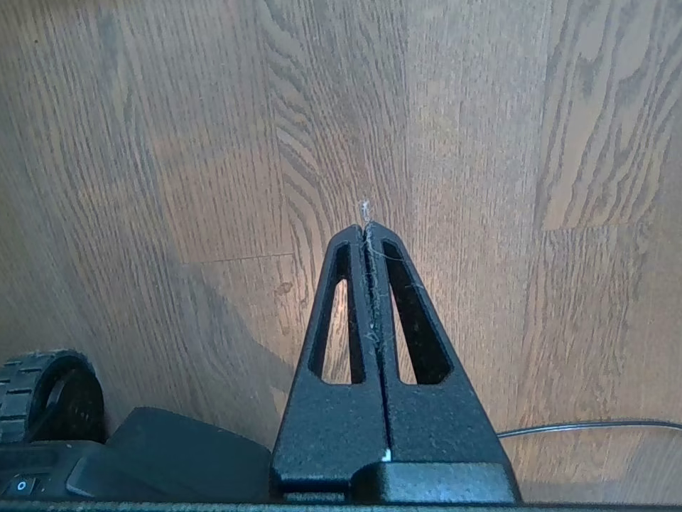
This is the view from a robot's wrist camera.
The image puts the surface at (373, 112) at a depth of 42.4 centimeters.
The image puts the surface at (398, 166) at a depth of 44.3 centimeters.
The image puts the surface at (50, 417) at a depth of 43.4 centimeters.
